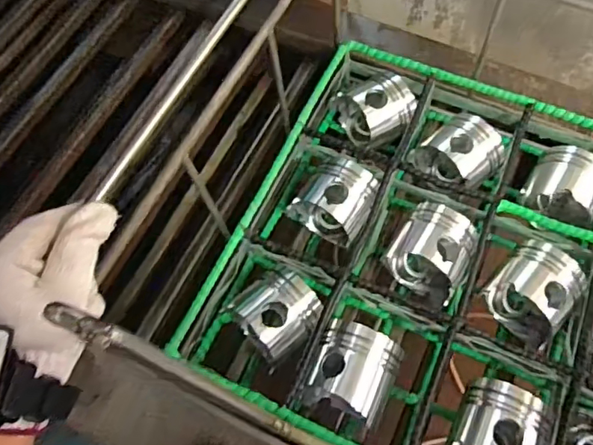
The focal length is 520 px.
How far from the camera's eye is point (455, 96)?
2.297 ft

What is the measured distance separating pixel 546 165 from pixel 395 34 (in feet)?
1.079

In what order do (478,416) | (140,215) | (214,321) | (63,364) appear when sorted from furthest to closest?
(140,215) → (214,321) → (478,416) → (63,364)

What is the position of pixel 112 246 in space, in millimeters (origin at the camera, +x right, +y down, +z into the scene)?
(-250, 31, 744)

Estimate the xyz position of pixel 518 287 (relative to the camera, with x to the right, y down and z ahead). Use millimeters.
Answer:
(247, 72, 569)

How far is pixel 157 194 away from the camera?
0.789m

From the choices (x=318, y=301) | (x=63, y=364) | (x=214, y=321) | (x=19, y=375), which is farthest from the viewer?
(x=214, y=321)

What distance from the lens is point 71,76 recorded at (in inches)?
34.95

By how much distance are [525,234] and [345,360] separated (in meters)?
0.263

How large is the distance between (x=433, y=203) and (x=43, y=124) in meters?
0.645

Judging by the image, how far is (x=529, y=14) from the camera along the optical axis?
1.146 meters

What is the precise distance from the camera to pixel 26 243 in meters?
0.356

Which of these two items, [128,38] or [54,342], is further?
[128,38]

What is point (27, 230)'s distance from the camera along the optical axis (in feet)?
1.186

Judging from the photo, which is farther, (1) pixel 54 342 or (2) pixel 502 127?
(2) pixel 502 127

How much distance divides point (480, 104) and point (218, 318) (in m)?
0.446

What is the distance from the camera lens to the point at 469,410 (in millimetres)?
550

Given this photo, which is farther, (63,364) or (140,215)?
(140,215)

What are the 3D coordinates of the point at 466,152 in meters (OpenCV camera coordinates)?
(0.213, -0.087, 0.636)

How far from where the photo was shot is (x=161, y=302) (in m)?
0.704

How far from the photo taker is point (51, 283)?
35.6 cm

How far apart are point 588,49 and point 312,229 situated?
93.5 centimetres

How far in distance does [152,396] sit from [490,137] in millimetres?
503
